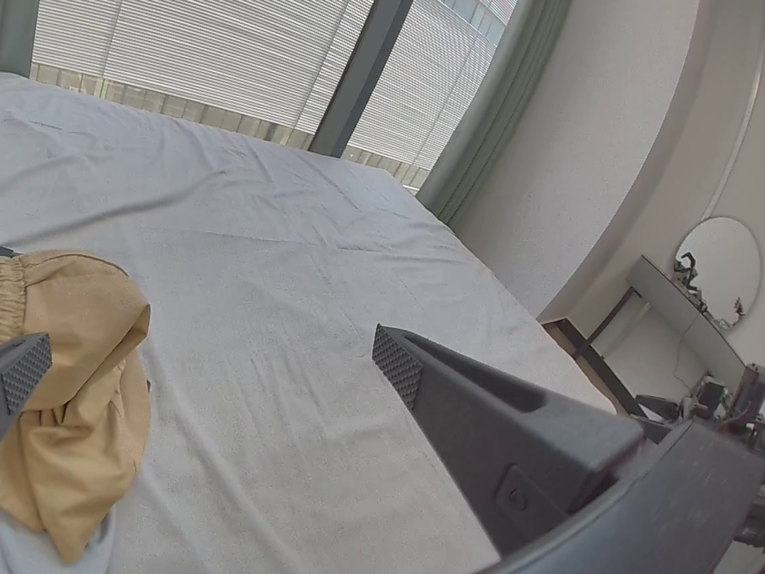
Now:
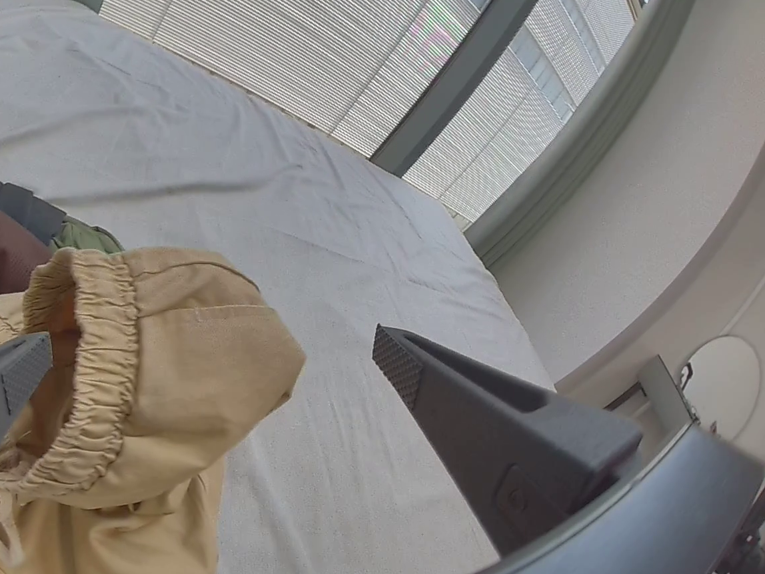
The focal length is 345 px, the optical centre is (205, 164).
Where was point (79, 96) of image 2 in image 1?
[18, 158]
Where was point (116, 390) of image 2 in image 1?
[10, 324]
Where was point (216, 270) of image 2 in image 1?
[77, 257]
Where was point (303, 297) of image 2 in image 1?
[222, 280]
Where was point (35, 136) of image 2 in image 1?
out of view
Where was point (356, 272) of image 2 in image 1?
[279, 251]
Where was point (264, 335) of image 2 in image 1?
[108, 291]
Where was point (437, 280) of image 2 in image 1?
[374, 242]
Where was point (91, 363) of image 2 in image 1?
out of view
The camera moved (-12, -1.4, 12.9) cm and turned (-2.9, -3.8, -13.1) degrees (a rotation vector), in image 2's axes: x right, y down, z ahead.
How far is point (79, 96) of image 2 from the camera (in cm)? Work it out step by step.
In image 1: (18, 158)
Lens distortion: too large to triangulate
Estimated depth ≈ 59.6 cm
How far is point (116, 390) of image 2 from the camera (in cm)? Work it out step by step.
In image 1: (10, 324)
Lens distortion: too large to triangulate
Estimated depth ≈ 11.6 cm
